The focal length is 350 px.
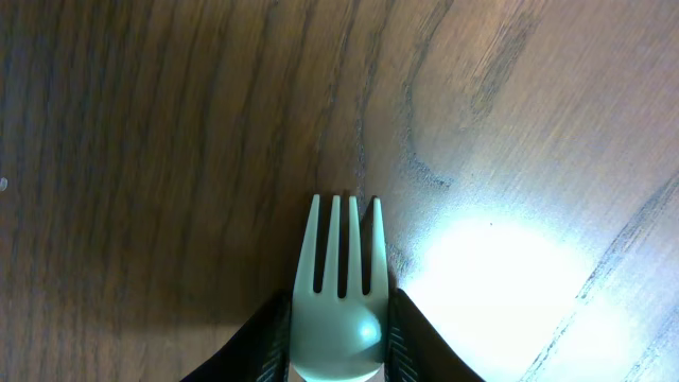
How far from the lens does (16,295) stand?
0.10m

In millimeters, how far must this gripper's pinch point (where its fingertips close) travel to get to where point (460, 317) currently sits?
36

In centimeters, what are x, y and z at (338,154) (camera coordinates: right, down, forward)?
(0.1, -0.9, 8.6)

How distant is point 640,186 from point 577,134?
0.074 ft

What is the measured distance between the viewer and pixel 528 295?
0.312 feet

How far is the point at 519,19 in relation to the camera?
7.7 centimetres

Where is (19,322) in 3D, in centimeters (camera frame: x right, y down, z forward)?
(-9.2, 3.9, 9.9)

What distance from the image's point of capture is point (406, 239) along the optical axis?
9.1cm

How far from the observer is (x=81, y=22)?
3.07 inches

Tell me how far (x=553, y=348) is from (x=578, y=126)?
6.4cm

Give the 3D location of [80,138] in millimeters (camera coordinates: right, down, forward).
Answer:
(-64, -13, 85)

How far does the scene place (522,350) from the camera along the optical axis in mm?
100

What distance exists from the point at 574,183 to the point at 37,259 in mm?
144

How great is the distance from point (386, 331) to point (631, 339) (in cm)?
7.4

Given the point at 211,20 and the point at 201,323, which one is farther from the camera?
the point at 201,323

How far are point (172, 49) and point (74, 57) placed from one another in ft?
0.08

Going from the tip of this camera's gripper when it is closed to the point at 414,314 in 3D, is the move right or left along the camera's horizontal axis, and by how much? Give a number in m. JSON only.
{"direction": "right", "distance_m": 0.018}

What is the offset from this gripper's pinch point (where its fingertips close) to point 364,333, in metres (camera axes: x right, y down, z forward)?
(0.007, 0.000, -0.011)

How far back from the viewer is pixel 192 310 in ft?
0.32

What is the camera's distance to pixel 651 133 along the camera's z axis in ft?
0.27

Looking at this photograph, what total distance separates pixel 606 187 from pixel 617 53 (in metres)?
0.03

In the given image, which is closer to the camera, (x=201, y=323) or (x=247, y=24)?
(x=247, y=24)

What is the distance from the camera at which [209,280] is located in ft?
0.31
